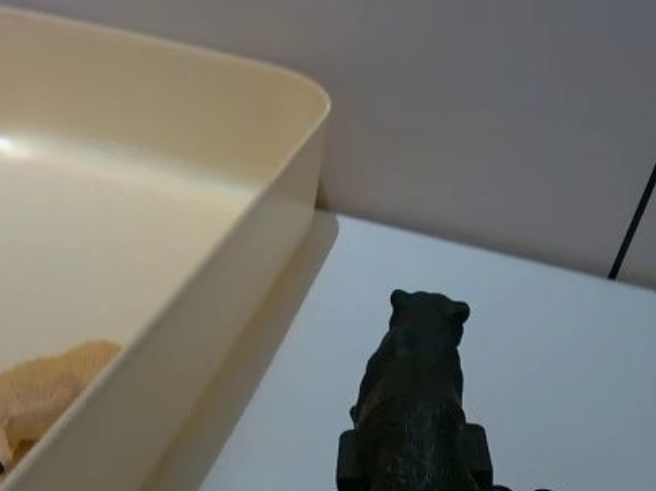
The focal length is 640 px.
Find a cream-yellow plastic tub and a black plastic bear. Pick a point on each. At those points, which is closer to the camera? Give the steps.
Cream-yellow plastic tub: at (85, 182), depth ~ 38.2 cm
Black plastic bear: at (407, 413), depth ~ 15.3 cm
Compare the depths: 15.3 < 38.2
Closer: black plastic bear
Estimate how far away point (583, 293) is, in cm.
37.5
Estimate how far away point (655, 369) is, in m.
0.34
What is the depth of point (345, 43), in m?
0.35
